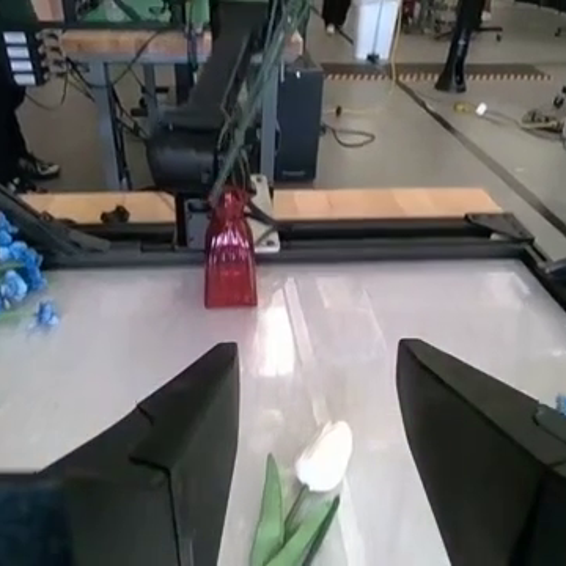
Operator: which direction should the robot hand go, and how much, to face the white tulip bud seen at (319, 466) straight on
In cm, please. No need to be exact. Positive means right and up.
Robot: [3, -18]
Operator: Question for the scene: gripper goes 70 cm ahead in its facing direction — is the red vase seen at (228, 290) still beyond it? Reply YES or NO.
Robot: NO
Operator: is the red vase more right than the gripper fingers
Reply YES or NO.
Robot: NO
